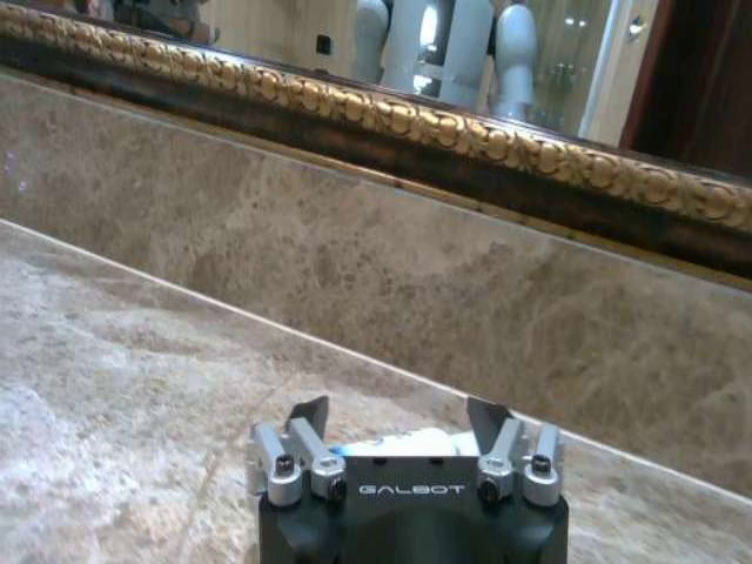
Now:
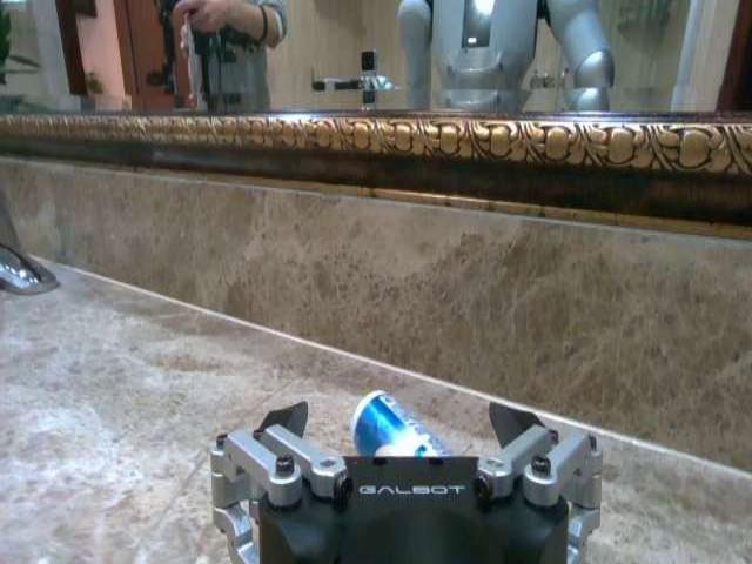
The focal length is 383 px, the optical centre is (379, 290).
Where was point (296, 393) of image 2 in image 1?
[302, 389]
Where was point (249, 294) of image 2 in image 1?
[226, 269]
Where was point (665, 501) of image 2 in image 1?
[668, 510]
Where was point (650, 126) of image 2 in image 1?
[683, 175]
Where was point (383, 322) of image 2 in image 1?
[392, 320]
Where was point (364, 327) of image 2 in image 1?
[369, 323]
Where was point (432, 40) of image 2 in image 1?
[387, 45]
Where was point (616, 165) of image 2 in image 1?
[650, 204]
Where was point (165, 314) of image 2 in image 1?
[103, 277]
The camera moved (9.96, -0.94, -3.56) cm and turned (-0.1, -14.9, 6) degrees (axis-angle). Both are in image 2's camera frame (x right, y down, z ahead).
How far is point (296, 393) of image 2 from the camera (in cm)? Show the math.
Same point in image 1: (302, 389)
Lens distortion: small, but non-square pixels can throw off triangulation
Estimated depth: about 34.4 cm
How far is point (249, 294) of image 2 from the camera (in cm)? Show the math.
Same point in image 1: (226, 269)
Lens distortion: small
Corrected for the turn = (226, 269) rotated by (0.1, 14.9, -6) degrees = (331, 280)
Disparity in x = 331 - 249 = 82 px
Pixels from centre = 331 - 379 = -48 px
Depth = (focal length * move right - pixels from centre * move ahead) / disparity = (383 * 9.96 - (-48) * (-3.56)) / 82 = (3814.68 - 170.88) / 82 = 3643.8 / 82 = 44.4 cm
